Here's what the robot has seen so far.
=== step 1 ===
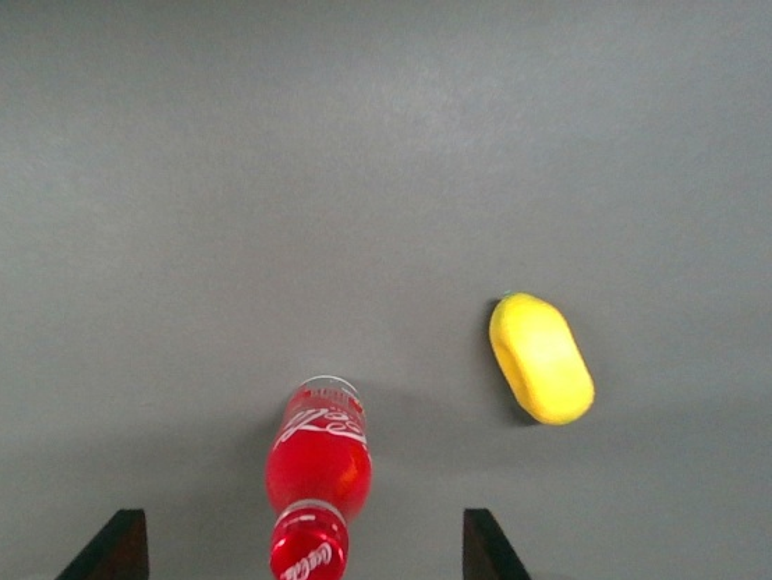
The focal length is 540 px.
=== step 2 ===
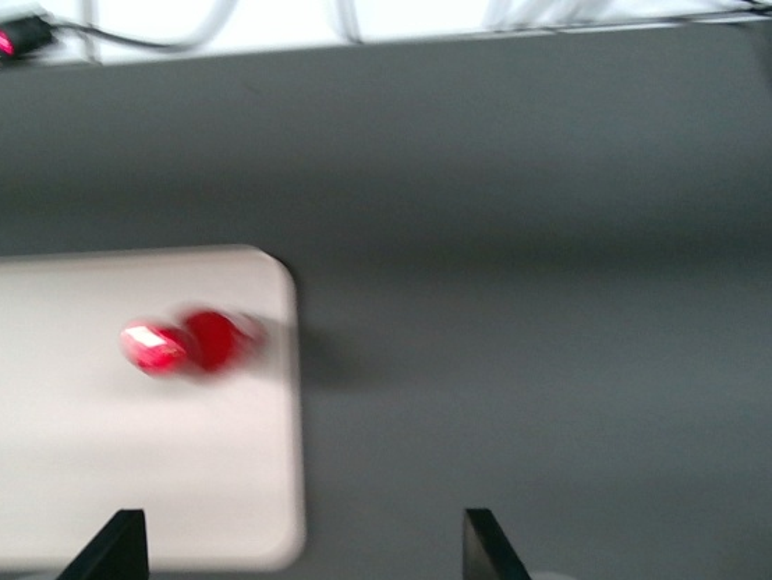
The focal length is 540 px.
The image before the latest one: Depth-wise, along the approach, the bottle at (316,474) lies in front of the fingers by 2.6 inches.
